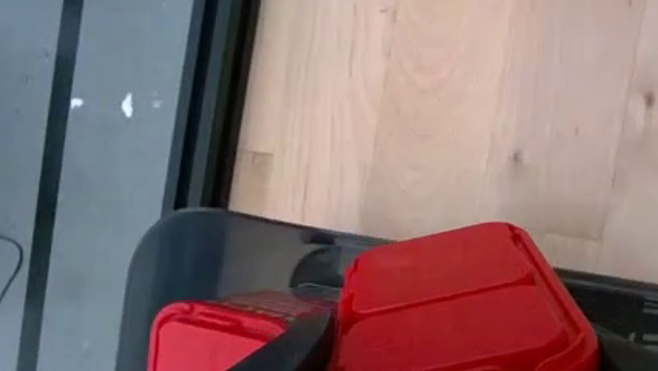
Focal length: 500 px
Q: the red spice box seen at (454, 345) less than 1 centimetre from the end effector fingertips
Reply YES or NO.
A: NO
